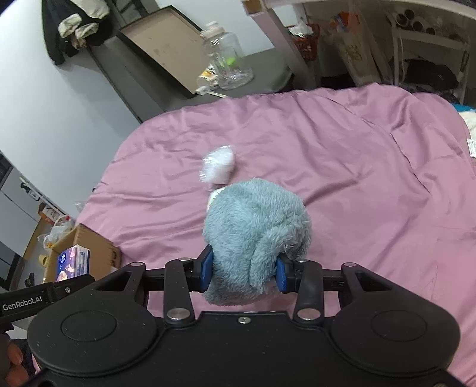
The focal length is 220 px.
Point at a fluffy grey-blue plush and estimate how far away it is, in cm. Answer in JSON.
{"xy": [257, 235], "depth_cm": 11.3}
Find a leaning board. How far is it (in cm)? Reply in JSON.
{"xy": [164, 51], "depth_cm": 68.6}
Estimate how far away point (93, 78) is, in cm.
116.2
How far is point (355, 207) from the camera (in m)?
0.248
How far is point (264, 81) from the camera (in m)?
0.593
